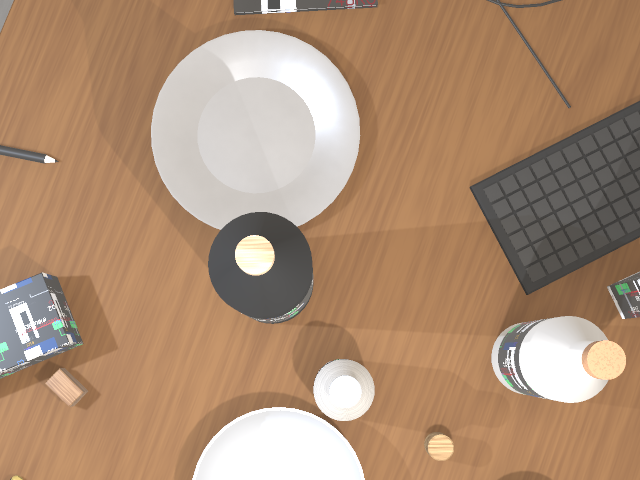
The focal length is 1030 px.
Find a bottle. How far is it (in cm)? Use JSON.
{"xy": [343, 389], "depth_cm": 95.1}
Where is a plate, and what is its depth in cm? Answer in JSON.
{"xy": [255, 129], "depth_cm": 111.1}
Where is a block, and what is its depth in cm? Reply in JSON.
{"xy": [66, 387], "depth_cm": 106.0}
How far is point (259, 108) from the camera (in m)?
1.113
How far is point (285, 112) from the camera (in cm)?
111.3
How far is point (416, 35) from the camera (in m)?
1.127
